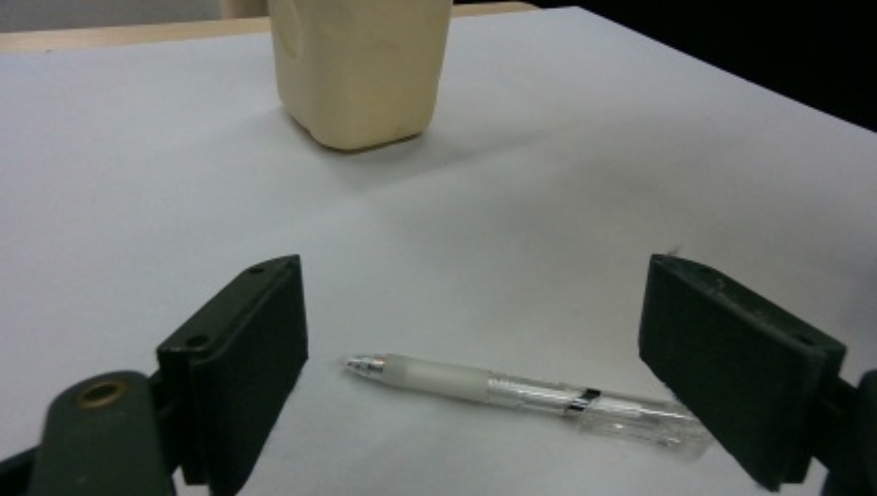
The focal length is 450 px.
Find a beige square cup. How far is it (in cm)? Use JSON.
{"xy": [356, 46], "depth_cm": 22.3}
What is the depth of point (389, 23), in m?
0.224
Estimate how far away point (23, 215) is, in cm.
19.9
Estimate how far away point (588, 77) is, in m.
0.437
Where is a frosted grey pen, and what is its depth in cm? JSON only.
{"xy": [656, 422], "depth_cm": 16.6}
